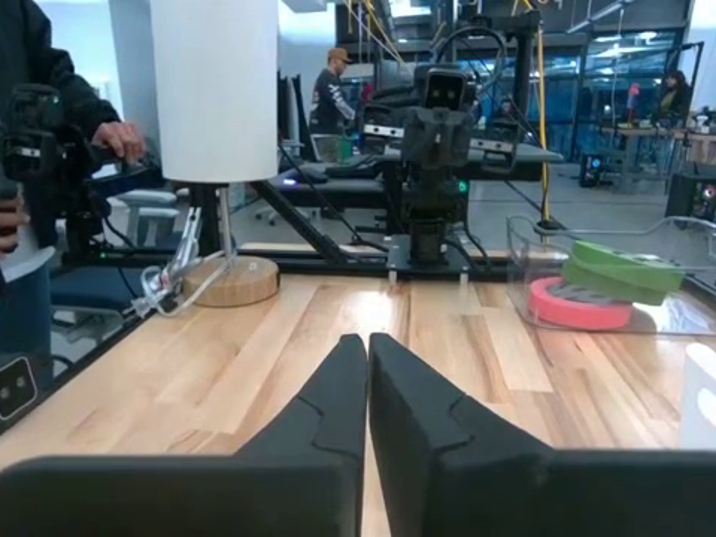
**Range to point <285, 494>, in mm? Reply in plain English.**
35mm.

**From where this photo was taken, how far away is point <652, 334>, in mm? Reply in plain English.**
It's 582mm away.

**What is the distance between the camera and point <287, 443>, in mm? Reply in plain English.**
It's about 59mm away.

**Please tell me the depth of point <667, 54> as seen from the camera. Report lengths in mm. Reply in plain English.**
I'd estimate 4960mm.

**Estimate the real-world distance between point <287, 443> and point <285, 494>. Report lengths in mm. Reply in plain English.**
Estimated: 25mm.

